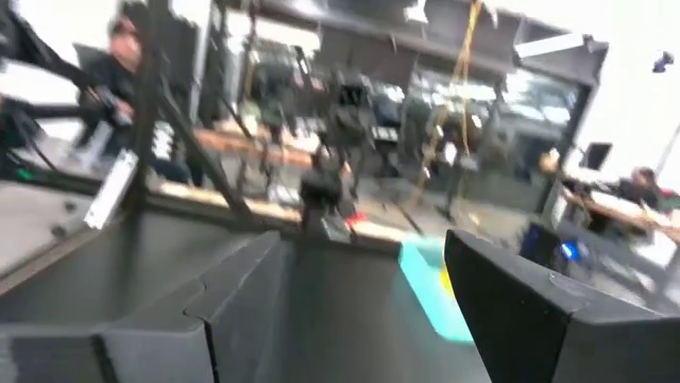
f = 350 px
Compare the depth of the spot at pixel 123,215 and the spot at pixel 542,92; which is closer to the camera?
the spot at pixel 123,215
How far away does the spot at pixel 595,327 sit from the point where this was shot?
6 centimeters
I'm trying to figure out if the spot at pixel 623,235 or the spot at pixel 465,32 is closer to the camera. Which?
the spot at pixel 623,235
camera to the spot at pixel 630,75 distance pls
450 centimeters
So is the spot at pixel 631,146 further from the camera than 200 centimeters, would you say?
yep
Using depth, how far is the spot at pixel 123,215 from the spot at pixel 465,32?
497 centimeters
